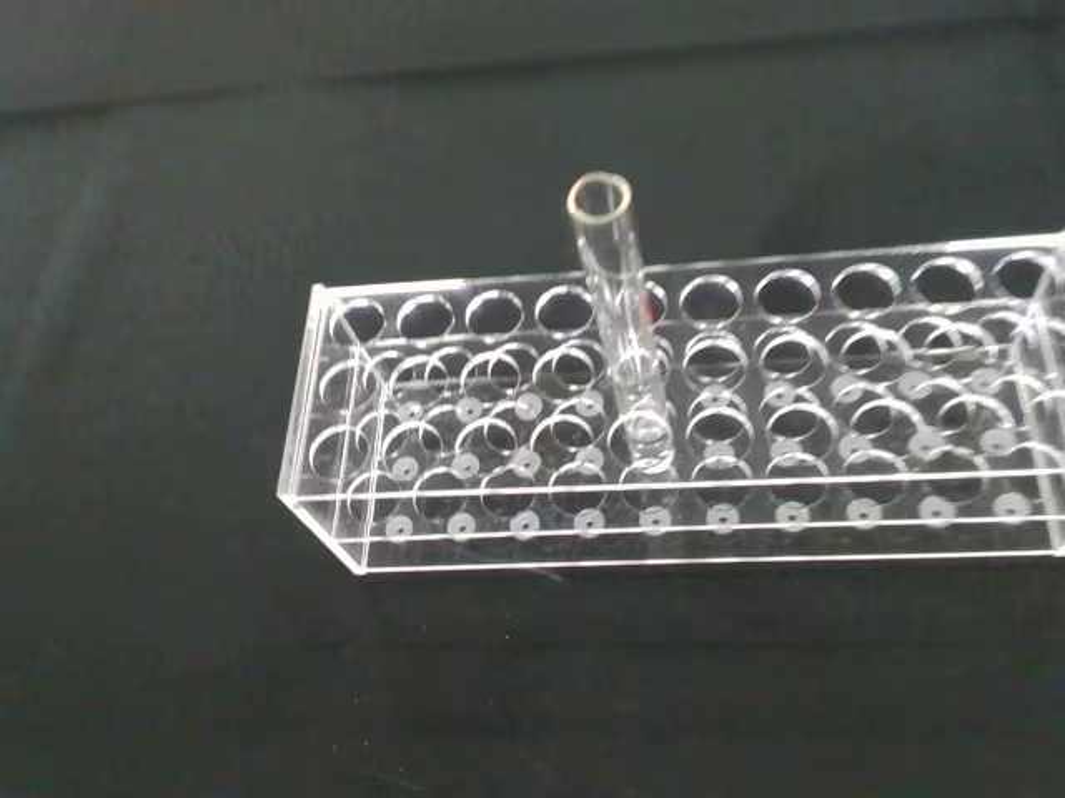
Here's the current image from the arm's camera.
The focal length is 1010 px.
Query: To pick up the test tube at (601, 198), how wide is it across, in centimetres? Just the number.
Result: 1.6
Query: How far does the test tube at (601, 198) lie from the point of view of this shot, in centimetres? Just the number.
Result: 26.2
